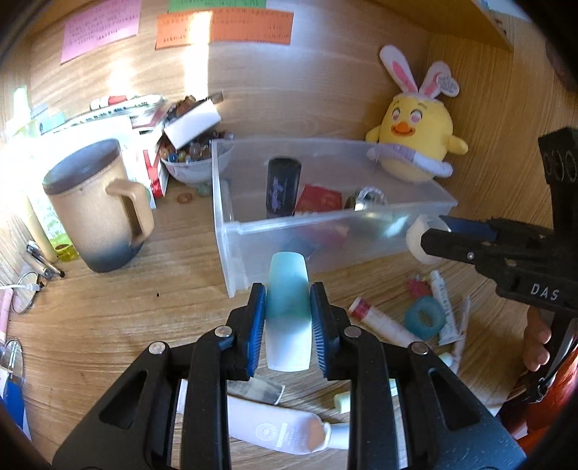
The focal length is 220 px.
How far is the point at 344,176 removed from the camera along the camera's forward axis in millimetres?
331

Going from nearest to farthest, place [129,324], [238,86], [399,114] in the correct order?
[129,324], [238,86], [399,114]

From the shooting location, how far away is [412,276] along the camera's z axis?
217mm

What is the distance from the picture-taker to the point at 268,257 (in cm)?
16.7

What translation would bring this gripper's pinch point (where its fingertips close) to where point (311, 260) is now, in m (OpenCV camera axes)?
(0.020, -0.013, 0.060)

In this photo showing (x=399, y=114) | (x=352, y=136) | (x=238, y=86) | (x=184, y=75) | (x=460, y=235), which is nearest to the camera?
(x=460, y=235)

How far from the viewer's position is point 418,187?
258mm

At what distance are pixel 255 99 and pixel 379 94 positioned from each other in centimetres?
25.8

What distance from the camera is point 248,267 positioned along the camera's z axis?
0.553 ft

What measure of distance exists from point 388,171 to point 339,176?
7.8 cm

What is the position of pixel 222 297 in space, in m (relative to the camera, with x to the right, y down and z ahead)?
(-0.057, 0.054, 0.181)

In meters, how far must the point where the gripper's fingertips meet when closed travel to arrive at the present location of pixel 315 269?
0.077

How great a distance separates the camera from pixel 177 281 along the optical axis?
0.186m

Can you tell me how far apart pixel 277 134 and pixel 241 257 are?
0.949 feet

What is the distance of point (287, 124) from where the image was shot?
36.3 centimetres

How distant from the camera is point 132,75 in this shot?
0.668 ft

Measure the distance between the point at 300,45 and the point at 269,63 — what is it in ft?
0.204

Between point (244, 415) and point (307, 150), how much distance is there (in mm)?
292

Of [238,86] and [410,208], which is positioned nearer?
[410,208]

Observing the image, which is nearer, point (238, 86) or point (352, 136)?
point (238, 86)

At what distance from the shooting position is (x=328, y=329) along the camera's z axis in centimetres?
8.2

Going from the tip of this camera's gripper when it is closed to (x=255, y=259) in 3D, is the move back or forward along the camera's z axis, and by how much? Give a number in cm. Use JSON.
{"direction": "forward", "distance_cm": 3.3}

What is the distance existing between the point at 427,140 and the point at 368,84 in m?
0.165

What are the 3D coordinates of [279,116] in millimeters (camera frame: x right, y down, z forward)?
(-15, -205, 347)

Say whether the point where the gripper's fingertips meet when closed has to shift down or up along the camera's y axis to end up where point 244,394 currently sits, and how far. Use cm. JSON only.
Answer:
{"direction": "down", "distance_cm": 6.9}

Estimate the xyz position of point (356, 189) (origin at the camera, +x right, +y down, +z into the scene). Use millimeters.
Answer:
(107, -72, 337)

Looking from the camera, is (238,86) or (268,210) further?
(238,86)
